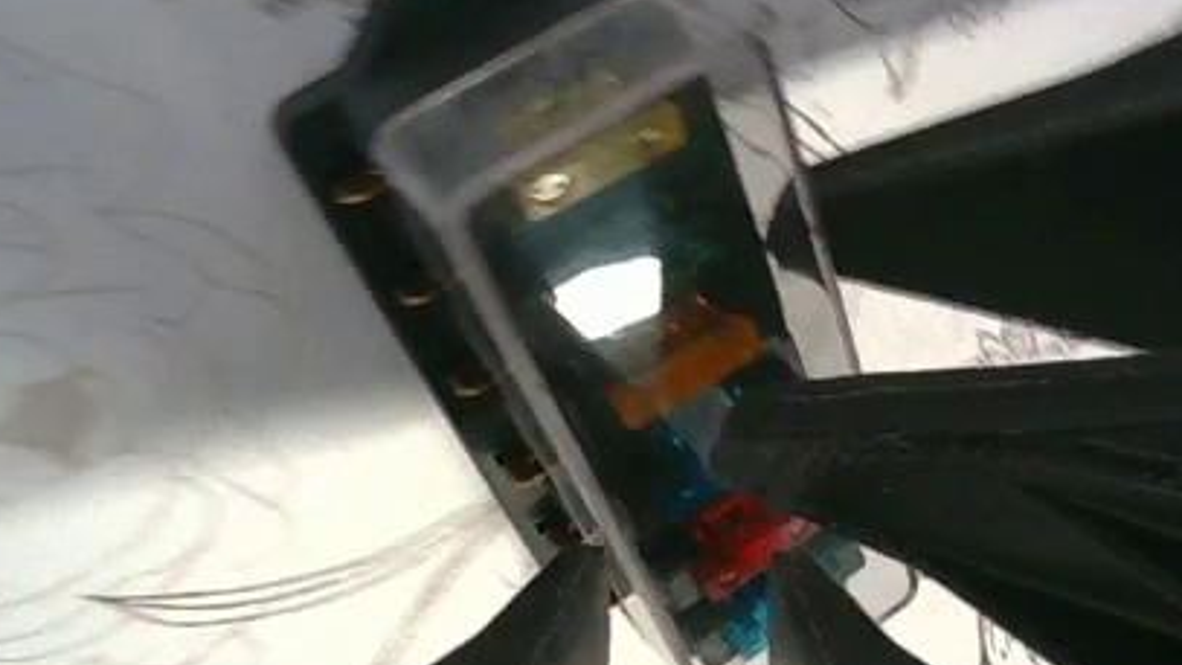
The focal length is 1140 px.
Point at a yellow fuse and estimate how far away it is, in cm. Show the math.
Position in the image: (654, 132)
Edges: (520, 202), (683, 119)
Size in the image = √((683 − 520)² + (202 − 119)²) = 183 px
Physical size ≈ 1.9 cm
Depth = focal length × physical size / size in the image = 1140 × 1.9 / 183 = 11.8 cm
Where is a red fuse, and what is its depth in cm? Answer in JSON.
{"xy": [739, 532], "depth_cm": 15.1}
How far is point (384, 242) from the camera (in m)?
0.140
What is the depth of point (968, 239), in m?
0.137
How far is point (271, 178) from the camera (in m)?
0.137
